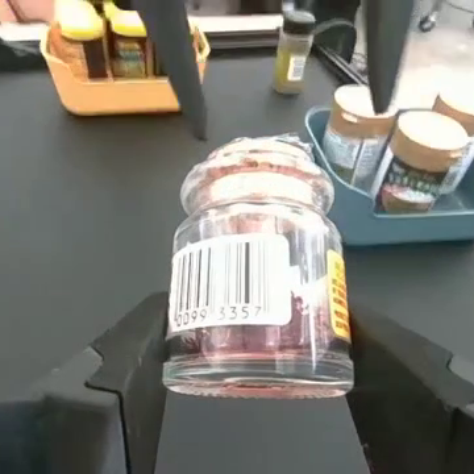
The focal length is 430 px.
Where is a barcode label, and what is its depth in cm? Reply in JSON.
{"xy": [229, 283], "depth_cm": 8.6}
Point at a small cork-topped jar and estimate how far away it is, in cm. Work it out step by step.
Position in the image: (423, 153)
Edge pixels: (400, 212), (439, 113)
Apparent size = √((439 − 400)² + (212 − 113)²) = 106 px
Physical size ≈ 9.4 cm
Distance from the camera = focal length × physical size ÷ apparent size = 430 × 9.4 ÷ 106 = 38.1 cm
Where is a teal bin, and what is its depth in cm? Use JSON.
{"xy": [454, 216], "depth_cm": 39.1}
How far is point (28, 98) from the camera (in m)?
0.58
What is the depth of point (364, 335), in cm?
8.6
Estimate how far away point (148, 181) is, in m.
0.47
